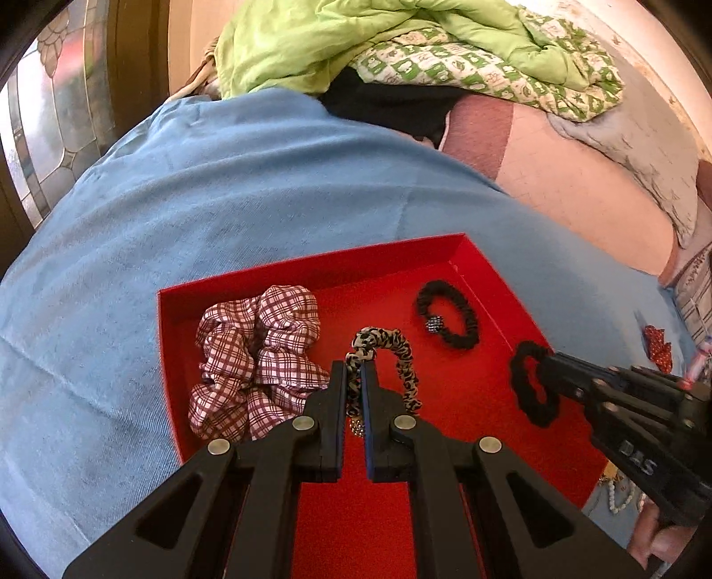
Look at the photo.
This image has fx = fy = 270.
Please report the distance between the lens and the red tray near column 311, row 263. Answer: Around 16.6 cm.
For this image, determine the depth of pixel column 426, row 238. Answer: Around 20.0 cm.
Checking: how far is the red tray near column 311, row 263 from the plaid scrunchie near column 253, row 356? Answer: approx 6.7 cm
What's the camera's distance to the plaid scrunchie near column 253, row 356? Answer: 13.0 cm.
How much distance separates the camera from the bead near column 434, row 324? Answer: It's 18.2 cm away.
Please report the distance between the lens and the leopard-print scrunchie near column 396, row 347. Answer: About 13.6 cm from the camera.
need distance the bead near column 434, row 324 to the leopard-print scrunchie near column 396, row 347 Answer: 5.7 cm
